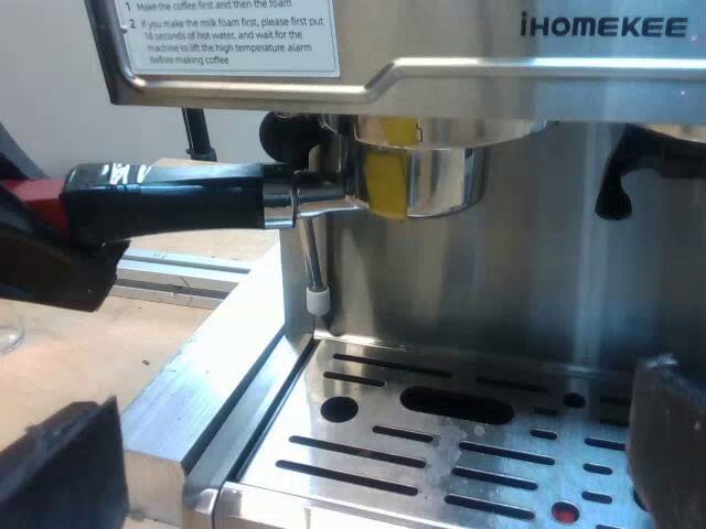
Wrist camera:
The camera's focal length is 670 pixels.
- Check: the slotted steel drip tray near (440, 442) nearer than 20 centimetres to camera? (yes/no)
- No.
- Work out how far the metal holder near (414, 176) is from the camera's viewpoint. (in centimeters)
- 24.5 centimetres.
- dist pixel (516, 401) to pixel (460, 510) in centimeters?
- 7.3 centimetres.
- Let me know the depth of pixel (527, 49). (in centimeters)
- 17.8 centimetres.
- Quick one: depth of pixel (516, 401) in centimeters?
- 33.3 centimetres.
